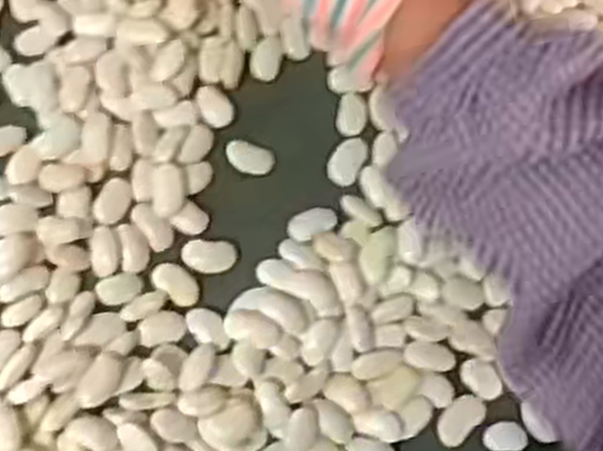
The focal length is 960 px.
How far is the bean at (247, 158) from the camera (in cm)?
45.4
